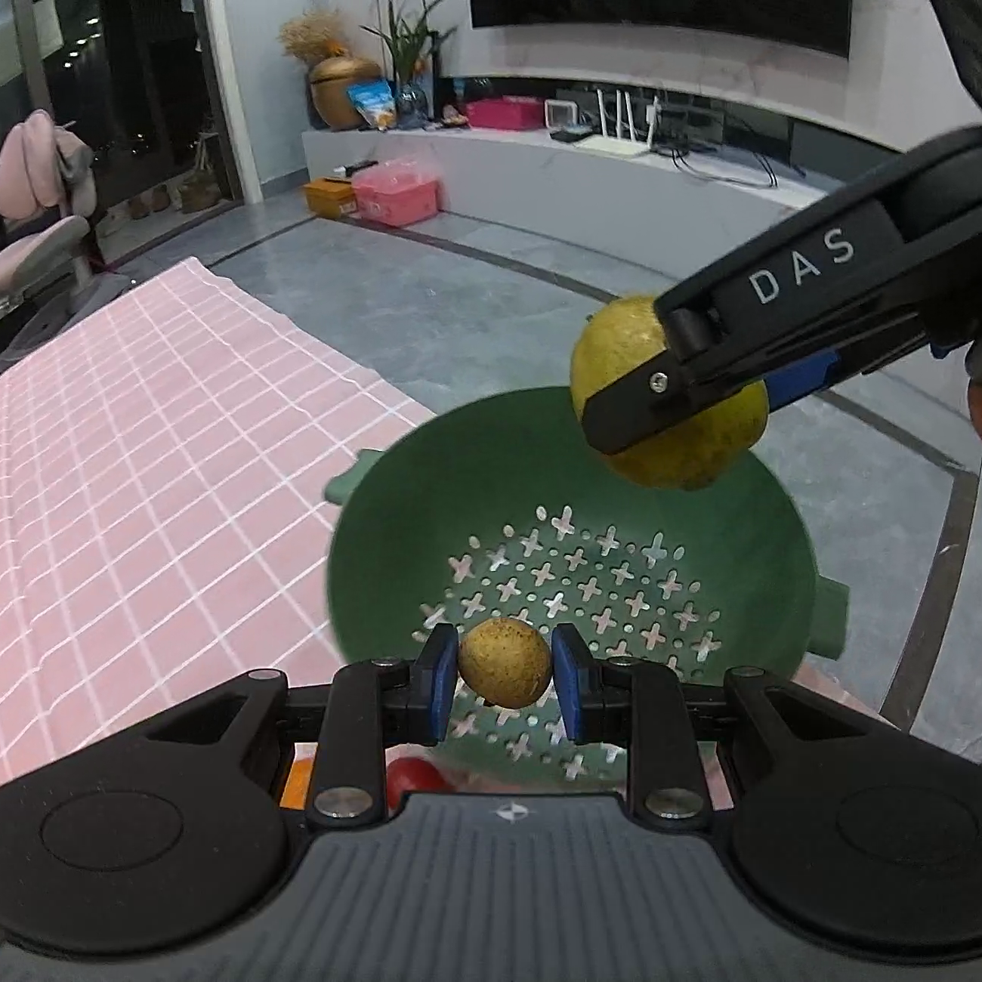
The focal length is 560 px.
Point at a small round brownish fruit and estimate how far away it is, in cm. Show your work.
Pixel: (504, 663)
Opposite edges: (505, 617), (505, 708)
Size in pixels = 708 − 617 = 91 px
Actual size ≈ 2.3 cm
Distance from the camera = focal length × actual size / size in pixels = 560 × 2.3 / 91 = 14.2 cm
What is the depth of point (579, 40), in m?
1.307
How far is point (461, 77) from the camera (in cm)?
172.8
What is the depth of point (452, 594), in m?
0.290
